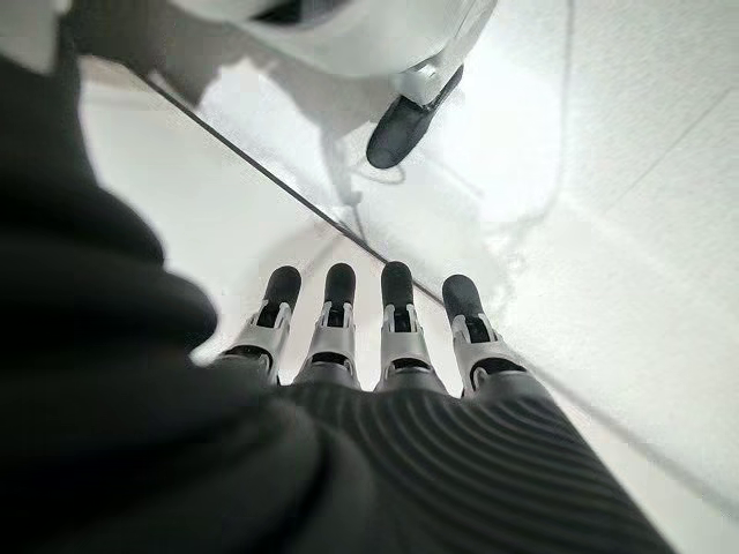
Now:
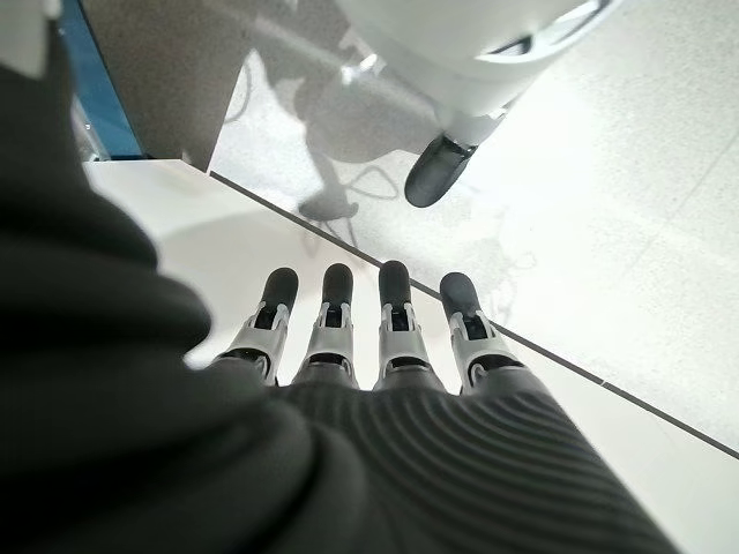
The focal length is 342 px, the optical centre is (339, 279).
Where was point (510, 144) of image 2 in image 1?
[467, 111]
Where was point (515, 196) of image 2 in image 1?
[466, 166]
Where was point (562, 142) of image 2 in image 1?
[518, 115]
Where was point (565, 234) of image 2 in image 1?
[508, 211]
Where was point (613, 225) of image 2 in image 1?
[555, 207]
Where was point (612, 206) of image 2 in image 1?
[557, 187]
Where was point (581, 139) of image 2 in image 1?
[536, 114]
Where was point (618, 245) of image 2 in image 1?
[557, 228]
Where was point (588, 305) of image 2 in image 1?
[521, 285]
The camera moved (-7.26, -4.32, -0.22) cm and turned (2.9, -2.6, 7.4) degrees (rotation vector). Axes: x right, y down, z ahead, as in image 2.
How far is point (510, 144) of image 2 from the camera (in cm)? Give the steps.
In image 1: (467, 111)
Lens distortion: small
Without the rotation = (467, 111) rotated by (-2.9, 2.6, -7.4) degrees = (460, 114)
Shift in x = 460 - 510 = -50 px
Pixels from centre = 460 - 339 = 121 px
Depth = (focal length * move right - pixels from centre * move ahead) / shift = (342 * (-7.26) - 121 * (-0.22)) / (-50) = (-2482.92 - (-26.62)) / (-50) = -2456.3 / (-50) = 49.1 cm
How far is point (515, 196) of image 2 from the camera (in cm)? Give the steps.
In image 1: (466, 166)
Lens distortion: small
Without the rotation = (466, 166) rotated by (-2.9, 2.6, -7.4) degrees = (467, 167)
Shift in x = 467 - 515 = -48 px
Pixels from centre = 467 - 339 = 128 px
Depth = (focal length * move right - pixels from centre * move ahead) / shift = (342 * (-7.26) - 128 * (-0.22)) / (-48) = (-2482.92 - (-28.16)) / (-48) = -2454.76 / (-48) = 51.1 cm
